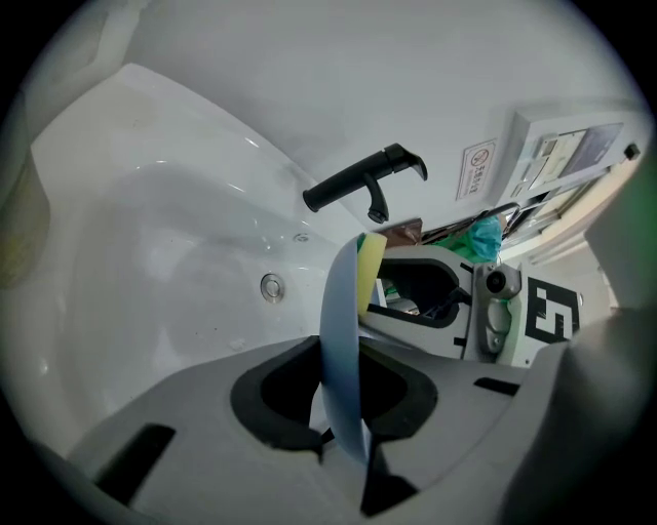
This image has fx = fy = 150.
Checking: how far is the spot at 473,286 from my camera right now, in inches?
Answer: 4.3 inches.
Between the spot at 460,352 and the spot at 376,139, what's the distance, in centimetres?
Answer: They're about 35.8 centimetres apart.
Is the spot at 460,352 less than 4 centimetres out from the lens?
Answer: no
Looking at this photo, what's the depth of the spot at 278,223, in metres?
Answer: 0.231 metres from the camera.
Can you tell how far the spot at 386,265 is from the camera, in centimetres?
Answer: The camera is 13.7 centimetres from the spot at 386,265.
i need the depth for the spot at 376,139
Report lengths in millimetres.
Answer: Close to 259 millimetres.
